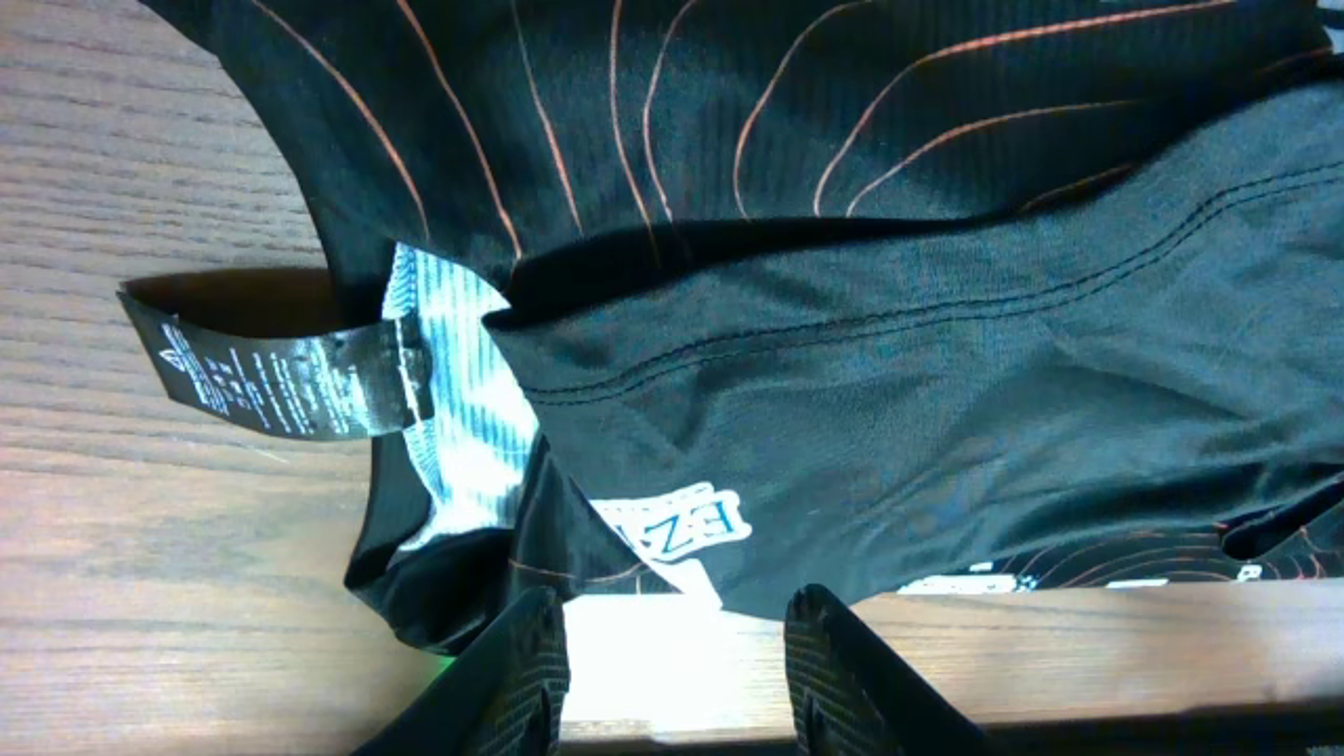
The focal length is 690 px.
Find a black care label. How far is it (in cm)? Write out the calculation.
Location: (328, 387)
Endpoints: (151, 361), (429, 383)
Size in pixels = sqrt((429 - 151)^2 + (383 - 361)^2) = 279 px
True size: about 5.5 cm
Distance from the camera = focal length * true size / size in pixels = 690 * 5.5 / 279 = 13.6 cm
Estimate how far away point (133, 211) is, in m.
0.119
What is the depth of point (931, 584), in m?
0.237
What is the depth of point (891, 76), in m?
0.108
